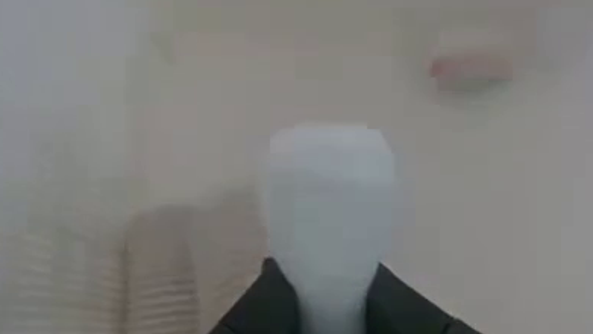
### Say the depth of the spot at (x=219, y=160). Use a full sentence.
The distance from the camera to the spot at (x=219, y=160) is 0.233m.

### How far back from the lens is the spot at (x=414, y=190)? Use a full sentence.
Relative to the camera, the spot at (x=414, y=190) sits at a depth of 0.223m.

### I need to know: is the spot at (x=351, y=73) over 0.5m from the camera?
No

